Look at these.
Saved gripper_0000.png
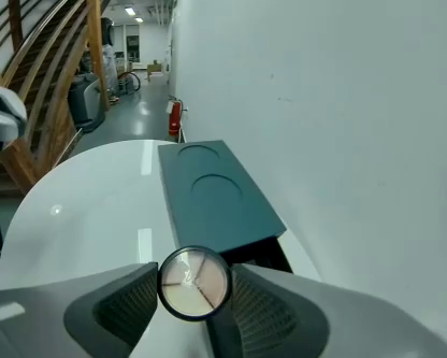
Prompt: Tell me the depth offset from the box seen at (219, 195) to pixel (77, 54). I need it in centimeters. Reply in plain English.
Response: Relative to the camera, pixel (77, 54) is deeper than the box seen at (219, 195) by 98.5 cm.

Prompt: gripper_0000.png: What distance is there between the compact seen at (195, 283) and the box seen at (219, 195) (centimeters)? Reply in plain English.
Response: In the real scene, the compact seen at (195, 283) and the box seen at (219, 195) are separated by 16.1 cm, point to point.

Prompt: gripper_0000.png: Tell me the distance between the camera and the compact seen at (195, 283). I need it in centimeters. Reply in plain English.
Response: The photo places the compact seen at (195, 283) at a depth of 10.3 cm.

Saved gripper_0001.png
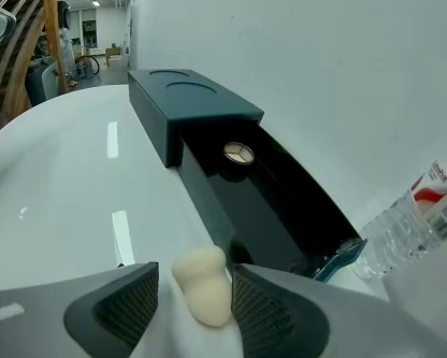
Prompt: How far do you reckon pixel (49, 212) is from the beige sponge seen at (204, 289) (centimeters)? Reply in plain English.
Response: Taking depth into account, pixel (49, 212) and the beige sponge seen at (204, 289) are 17.7 cm apart.

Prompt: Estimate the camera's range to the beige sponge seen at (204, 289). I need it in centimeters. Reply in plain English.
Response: The distance between the lens and the beige sponge seen at (204, 289) is 10.9 cm.

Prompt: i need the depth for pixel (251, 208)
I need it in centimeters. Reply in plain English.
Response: The range from the camera to pixel (251, 208) is 19.1 cm.

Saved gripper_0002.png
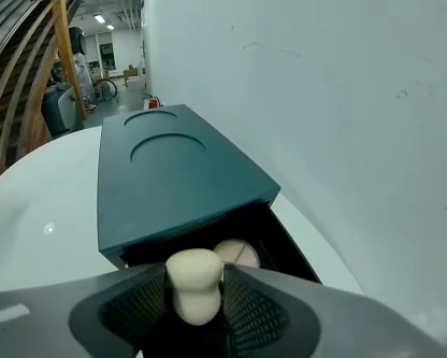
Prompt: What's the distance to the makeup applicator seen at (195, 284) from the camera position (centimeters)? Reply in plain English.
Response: The camera is separated from the makeup applicator seen at (195, 284) by 10.3 cm.

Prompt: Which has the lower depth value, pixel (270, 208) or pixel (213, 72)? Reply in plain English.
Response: From the camera's viewpoint, the closer of pixel (270, 208) and pixel (213, 72) is pixel (270, 208).

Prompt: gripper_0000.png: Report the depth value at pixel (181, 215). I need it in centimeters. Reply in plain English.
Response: Pixel (181, 215) lies at roughly 21.3 cm from the camera.

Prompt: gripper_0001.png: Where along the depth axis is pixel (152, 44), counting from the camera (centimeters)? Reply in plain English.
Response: From where the picture was taken, pixel (152, 44) is about 104.1 cm away.

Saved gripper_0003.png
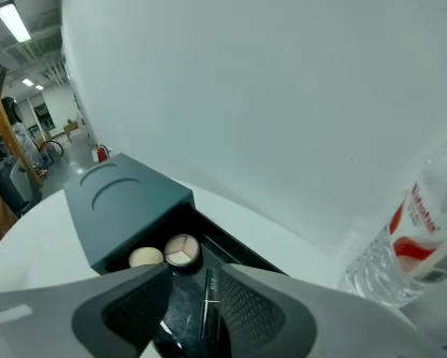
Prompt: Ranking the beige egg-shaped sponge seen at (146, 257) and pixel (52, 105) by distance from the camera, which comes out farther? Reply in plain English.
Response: Given the beige egg-shaped sponge seen at (146, 257) and pixel (52, 105), the farther one from the lens is pixel (52, 105).

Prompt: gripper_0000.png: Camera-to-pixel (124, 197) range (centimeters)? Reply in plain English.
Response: The distance between the lens and pixel (124, 197) is 29.1 cm.

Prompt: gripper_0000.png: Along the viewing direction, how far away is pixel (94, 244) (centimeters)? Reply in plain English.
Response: Pixel (94, 244) has a depth from the camera of 20.5 cm.

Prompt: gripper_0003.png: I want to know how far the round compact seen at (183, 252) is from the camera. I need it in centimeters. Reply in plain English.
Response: The photo places the round compact seen at (183, 252) at a depth of 18.9 cm.

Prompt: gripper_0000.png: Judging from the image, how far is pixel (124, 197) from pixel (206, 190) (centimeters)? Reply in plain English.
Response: The segment joining pixel (124, 197) and pixel (206, 190) has a length of 17.7 cm.

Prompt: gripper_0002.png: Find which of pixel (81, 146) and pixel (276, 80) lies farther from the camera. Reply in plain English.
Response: From the camera's viewpoint, the farther of pixel (81, 146) and pixel (276, 80) is pixel (81, 146).

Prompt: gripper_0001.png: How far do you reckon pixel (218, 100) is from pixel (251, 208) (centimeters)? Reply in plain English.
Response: From pixel (218, 100) to pixel (251, 208) it is 15.6 cm.

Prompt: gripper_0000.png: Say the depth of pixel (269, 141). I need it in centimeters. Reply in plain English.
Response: Pixel (269, 141) has a depth from the camera of 39.8 cm.

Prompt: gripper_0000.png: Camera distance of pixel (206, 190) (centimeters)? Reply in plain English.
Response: From the lens, pixel (206, 190) is about 25.8 cm away.

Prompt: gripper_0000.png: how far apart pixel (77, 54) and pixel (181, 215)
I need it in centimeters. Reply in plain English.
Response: A string stretched from pixel (77, 54) to pixel (181, 215) would measure 260.7 cm.

